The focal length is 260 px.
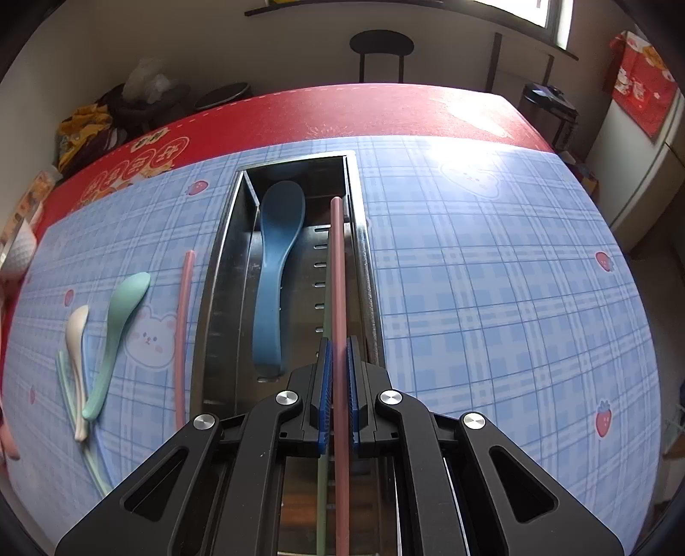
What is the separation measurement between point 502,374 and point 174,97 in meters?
1.212

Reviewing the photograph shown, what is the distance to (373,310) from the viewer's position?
124mm

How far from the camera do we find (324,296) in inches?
6.85

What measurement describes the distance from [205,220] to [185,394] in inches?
6.17

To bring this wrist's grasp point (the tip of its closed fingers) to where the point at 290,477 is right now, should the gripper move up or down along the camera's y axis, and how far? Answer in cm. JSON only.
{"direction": "down", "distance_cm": 7.4}

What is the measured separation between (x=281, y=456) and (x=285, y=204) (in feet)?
0.570

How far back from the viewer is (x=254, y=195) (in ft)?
0.670

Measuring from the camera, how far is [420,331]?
158mm

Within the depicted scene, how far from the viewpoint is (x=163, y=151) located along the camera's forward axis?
320mm

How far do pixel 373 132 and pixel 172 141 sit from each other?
33.1 cm

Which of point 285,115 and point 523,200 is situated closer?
point 523,200

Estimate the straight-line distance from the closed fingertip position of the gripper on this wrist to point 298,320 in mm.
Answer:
48

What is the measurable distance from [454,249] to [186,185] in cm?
28.7

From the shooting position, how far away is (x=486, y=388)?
0.136 meters

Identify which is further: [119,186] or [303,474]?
[119,186]

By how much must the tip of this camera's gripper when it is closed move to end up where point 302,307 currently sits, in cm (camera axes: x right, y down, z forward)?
(-2.4, -2.1, 4.2)

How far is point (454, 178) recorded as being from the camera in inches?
8.83

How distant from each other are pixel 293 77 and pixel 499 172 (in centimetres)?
103.7

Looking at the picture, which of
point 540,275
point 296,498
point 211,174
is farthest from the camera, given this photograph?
point 211,174

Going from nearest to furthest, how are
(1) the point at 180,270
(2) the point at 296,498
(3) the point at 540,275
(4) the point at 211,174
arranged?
(2) the point at 296,498, (3) the point at 540,275, (1) the point at 180,270, (4) the point at 211,174

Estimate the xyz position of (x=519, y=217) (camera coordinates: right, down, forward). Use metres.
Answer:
(0.168, -0.062, 0.197)

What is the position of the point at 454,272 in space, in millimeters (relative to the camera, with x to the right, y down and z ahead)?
(84, -8, 176)

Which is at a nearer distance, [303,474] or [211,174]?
[303,474]

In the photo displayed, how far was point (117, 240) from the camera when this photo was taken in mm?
230

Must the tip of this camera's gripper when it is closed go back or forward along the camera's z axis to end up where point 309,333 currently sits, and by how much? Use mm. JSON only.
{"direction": "forward", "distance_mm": 33}

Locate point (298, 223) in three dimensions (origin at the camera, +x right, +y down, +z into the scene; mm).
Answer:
(-29, -45, 190)

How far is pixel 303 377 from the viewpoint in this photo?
0.090 meters
